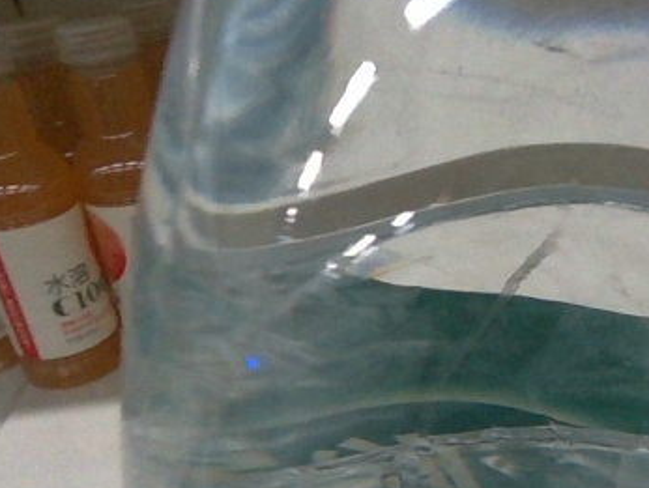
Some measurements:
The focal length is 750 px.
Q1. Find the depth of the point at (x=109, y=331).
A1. Approx. 46.1 cm.

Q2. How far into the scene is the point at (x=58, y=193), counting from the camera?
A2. Approx. 42.5 cm.

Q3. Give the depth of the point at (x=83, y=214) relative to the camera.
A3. Approx. 43.7 cm.

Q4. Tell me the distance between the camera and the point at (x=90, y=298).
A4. Approx. 44.7 cm.

